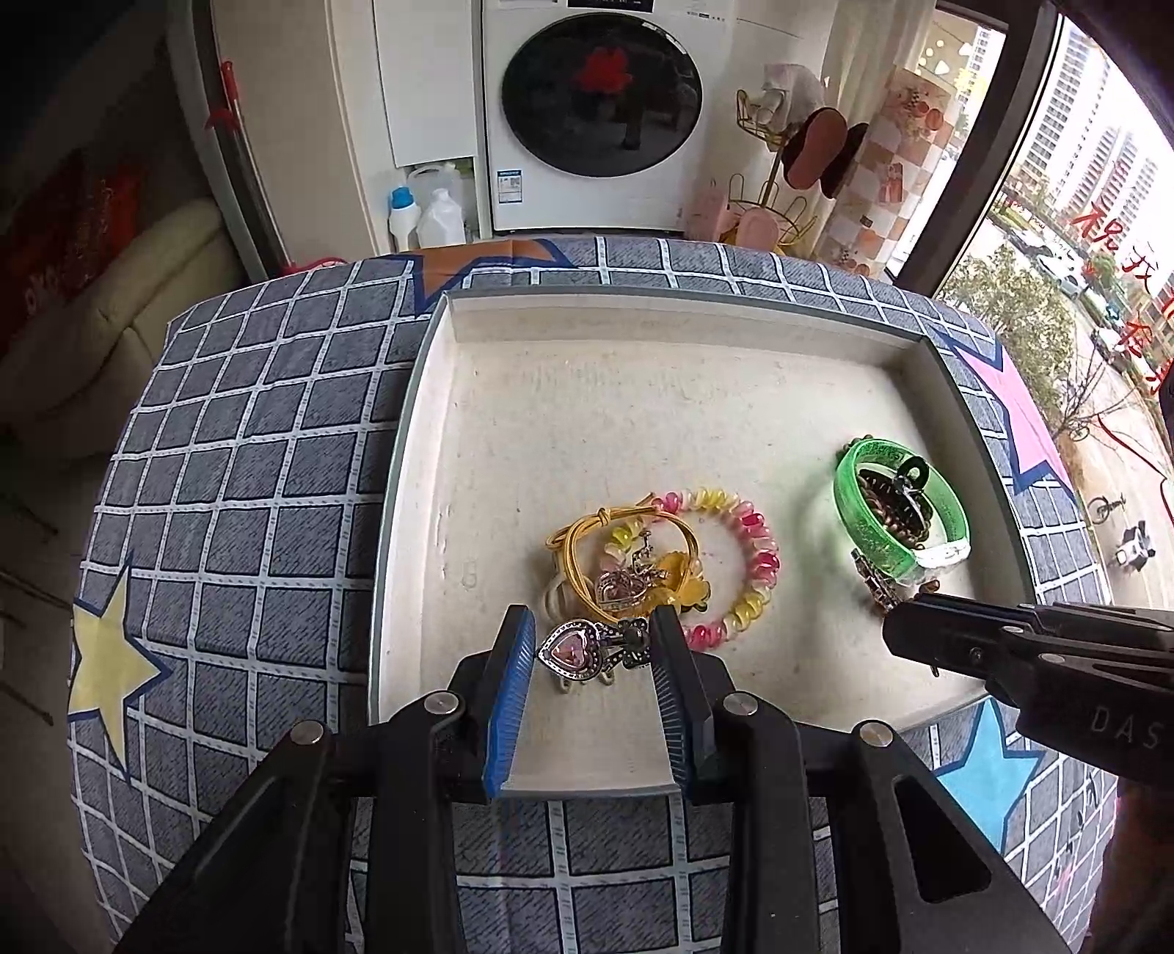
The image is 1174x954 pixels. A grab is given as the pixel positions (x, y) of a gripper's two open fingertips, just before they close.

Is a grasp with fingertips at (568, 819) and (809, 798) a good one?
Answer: No

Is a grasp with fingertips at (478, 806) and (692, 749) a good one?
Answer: Yes

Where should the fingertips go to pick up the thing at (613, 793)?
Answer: [[585, 745], [586, 817]]

